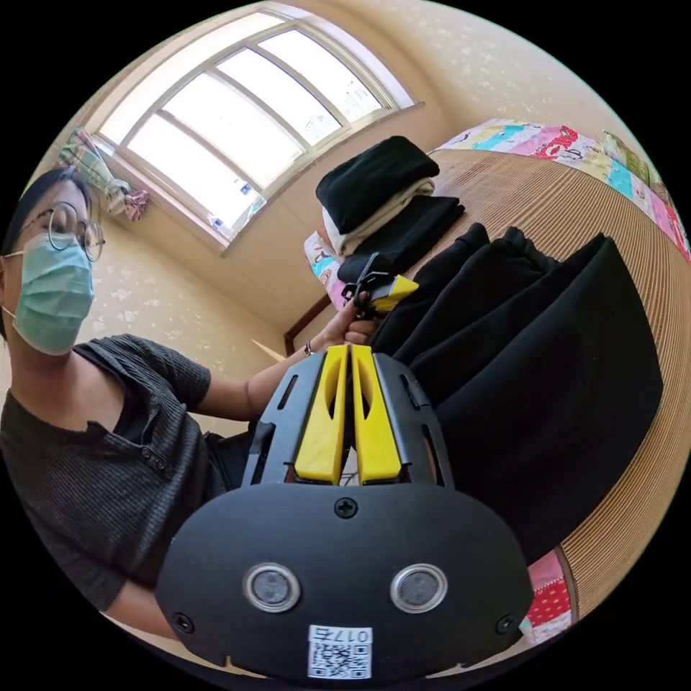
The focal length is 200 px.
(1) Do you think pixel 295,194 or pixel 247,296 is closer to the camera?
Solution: pixel 295,194
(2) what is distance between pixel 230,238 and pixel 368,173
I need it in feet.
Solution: 5.5 ft
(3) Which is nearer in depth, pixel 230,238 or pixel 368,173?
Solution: pixel 368,173
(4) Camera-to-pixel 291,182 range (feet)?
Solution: 4.7 ft
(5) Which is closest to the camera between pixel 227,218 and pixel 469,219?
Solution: pixel 469,219
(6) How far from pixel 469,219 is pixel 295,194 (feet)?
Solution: 5.6 ft
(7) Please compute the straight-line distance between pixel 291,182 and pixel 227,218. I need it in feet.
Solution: 2.4 ft
